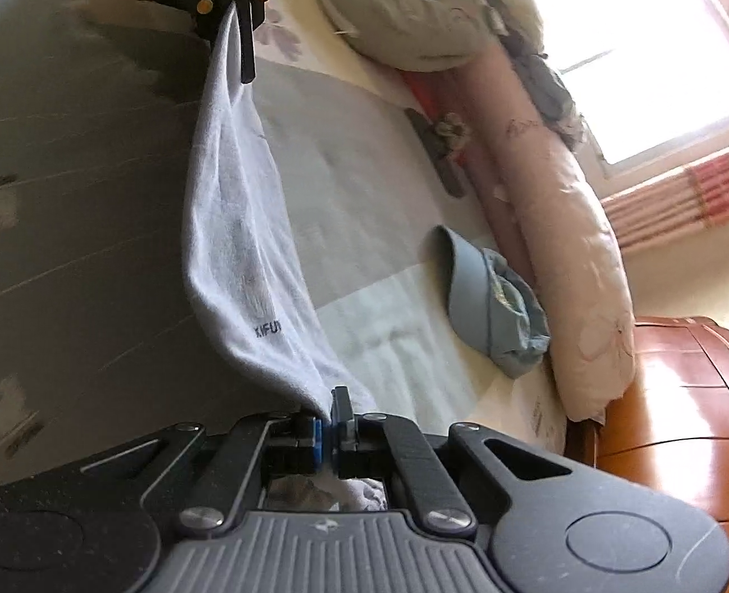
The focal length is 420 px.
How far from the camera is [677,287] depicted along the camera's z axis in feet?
6.063

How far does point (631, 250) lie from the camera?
6.492ft

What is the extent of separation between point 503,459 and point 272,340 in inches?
2.95

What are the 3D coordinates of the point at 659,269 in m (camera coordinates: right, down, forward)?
(1.685, -0.157, 1.943)

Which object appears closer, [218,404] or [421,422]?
[218,404]

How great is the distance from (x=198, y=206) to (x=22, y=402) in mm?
114

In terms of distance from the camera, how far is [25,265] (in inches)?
5.50

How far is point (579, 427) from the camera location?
0.819 m

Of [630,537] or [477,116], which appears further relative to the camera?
[477,116]

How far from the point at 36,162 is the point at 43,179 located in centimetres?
1.1

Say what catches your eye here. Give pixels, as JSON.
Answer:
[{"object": "sleeve", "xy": [240, 229]}, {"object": "bright window", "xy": [638, 39]}]

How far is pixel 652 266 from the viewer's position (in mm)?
1958

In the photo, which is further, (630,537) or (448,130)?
(448,130)

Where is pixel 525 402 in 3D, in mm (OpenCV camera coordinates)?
(258, 167, 617)

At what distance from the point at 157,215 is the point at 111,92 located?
0.289 feet

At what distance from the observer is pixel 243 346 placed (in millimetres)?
111

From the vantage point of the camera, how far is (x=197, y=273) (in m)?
0.109

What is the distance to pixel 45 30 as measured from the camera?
16.3 cm
